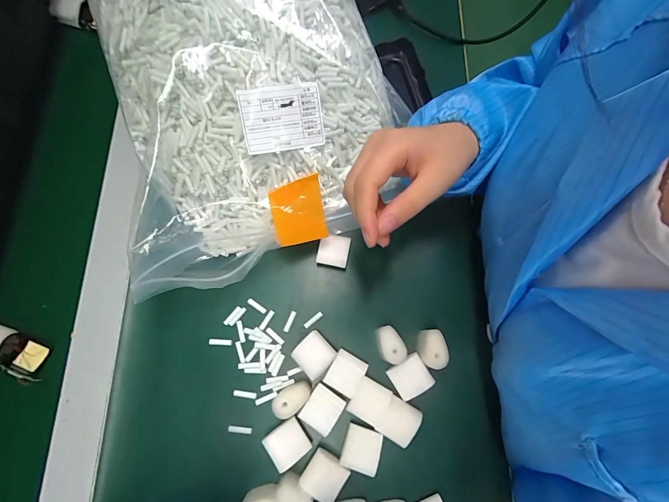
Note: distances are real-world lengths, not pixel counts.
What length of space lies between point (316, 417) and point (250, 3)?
1.328 feet

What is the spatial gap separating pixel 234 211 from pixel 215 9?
0.196 m

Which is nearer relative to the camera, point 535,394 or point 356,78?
point 535,394

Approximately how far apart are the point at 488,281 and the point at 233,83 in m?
0.304

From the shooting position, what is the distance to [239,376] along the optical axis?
336 millimetres

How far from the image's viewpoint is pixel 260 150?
33.3cm

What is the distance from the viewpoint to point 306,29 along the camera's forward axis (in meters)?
0.337

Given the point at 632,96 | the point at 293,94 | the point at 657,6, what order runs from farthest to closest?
the point at 293,94 > the point at 657,6 > the point at 632,96

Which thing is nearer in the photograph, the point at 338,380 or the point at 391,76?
the point at 338,380

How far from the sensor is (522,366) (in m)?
0.229

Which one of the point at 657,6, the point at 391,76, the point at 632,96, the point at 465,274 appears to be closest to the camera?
the point at 632,96

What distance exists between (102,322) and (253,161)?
9.09 inches

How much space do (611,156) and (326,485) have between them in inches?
12.93

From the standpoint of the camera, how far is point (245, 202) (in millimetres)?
366

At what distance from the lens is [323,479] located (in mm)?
304

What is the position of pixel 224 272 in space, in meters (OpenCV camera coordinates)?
(-0.112, 0.021, 0.335)

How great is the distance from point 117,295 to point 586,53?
1.507 ft

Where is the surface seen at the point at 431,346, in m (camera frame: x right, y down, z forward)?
(0.093, 0.092, 0.317)

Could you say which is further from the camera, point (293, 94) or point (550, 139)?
point (293, 94)

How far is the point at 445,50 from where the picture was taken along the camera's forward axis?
450mm

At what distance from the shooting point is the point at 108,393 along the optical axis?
33.9cm

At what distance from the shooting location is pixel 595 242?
183 mm

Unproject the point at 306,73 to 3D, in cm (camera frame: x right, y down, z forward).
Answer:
(-2.8, -18.1, 33.7)
